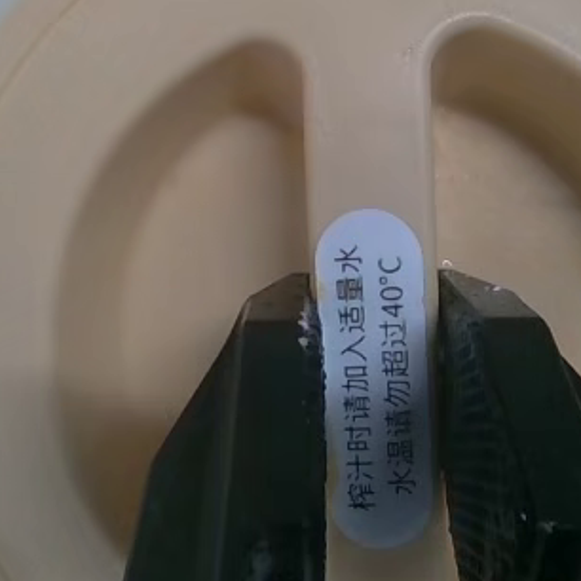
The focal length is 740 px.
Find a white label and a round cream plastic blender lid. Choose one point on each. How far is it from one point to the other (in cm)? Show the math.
White label: pixel (367, 259), depth ≈ 8.9 cm
Round cream plastic blender lid: pixel (456, 35), depth ≈ 10.1 cm
Difference across the image ≈ 3.3 cm
Depth difference = 10.1 − 8.9 = 1.2 cm
Distance = √(difference across the image² + depth difference²) = √(3.3² + 1.2²) = 3.5 cm
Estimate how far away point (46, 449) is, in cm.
10.1
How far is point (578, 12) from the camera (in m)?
0.101
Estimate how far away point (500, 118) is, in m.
0.113
